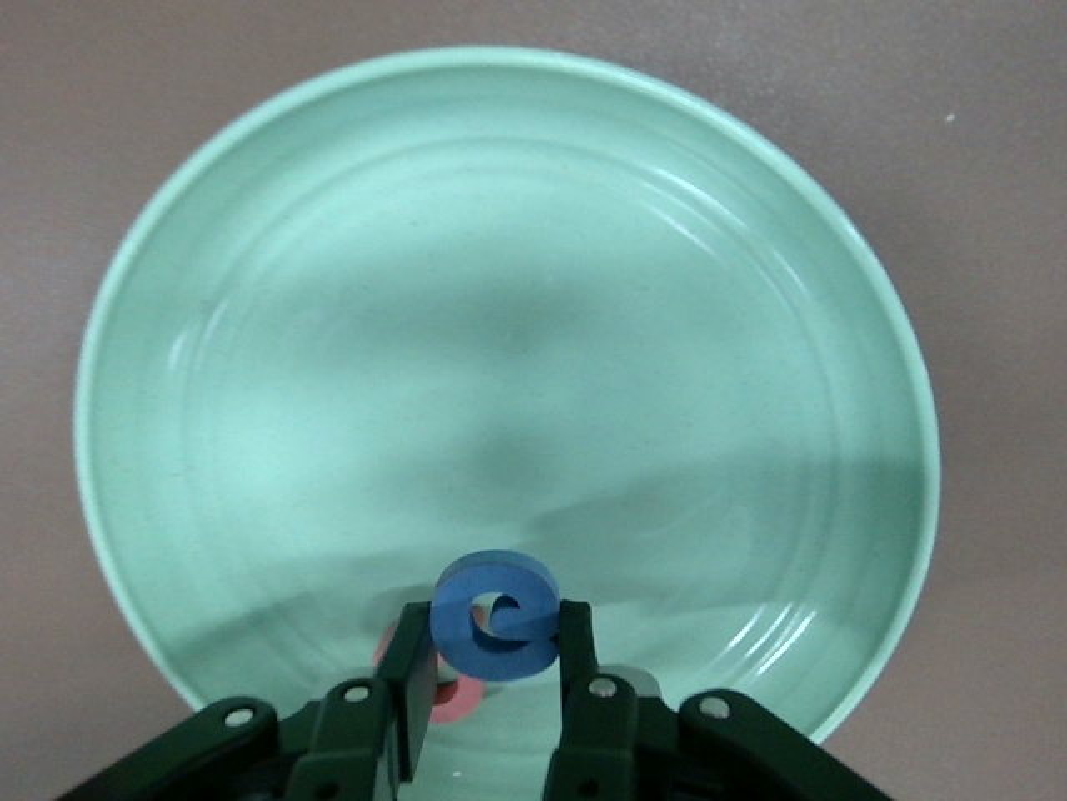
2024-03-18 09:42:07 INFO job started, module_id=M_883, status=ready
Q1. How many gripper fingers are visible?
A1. There are two gripper fingers.

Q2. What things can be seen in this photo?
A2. A plate, a blue letter, a red curved piece, gripper fingers, a table surface

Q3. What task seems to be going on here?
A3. Picking or placing letters on a plate

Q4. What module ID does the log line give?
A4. The module ID is M_883.

Q5. narrower than 6 centimetres, the blue rounded letter at pixel (x=495, y=616)?
A5. Yes.

